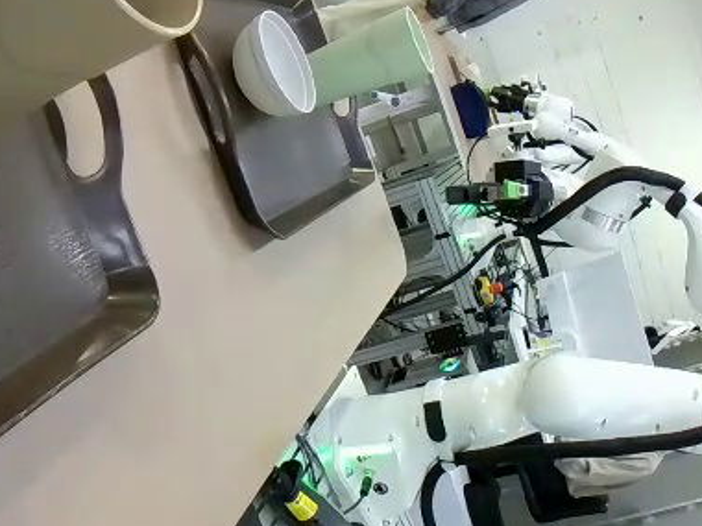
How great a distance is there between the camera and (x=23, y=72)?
23.8 centimetres

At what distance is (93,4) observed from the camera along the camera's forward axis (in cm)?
21.2

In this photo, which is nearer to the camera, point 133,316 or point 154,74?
point 133,316

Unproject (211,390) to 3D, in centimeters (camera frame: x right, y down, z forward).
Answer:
(-10.5, 9.3, 48.7)

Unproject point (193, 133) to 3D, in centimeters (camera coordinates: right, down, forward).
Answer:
(-13.8, -11.4, 57.0)

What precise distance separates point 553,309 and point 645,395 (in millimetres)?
2012

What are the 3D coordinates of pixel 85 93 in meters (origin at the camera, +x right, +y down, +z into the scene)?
(-0.189, -0.123, 0.444)

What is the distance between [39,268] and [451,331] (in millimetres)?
2192

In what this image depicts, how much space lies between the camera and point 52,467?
32.6 cm

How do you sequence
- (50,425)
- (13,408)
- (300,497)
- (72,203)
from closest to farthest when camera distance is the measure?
(13,408)
(50,425)
(72,203)
(300,497)

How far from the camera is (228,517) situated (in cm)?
45.1

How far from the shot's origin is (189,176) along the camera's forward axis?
0.55 m

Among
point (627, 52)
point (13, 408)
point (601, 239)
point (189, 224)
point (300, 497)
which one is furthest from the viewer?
point (627, 52)

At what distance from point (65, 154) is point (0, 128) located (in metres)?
0.13

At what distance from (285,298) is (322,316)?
0.250ft

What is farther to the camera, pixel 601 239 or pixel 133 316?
pixel 601 239

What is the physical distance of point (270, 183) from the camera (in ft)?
2.21

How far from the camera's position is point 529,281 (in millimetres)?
3055

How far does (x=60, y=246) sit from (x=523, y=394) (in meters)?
0.65

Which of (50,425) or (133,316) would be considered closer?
(50,425)

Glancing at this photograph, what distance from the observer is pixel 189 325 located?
0.49 metres

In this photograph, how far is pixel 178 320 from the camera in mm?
476

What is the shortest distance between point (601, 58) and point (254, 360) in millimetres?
5454
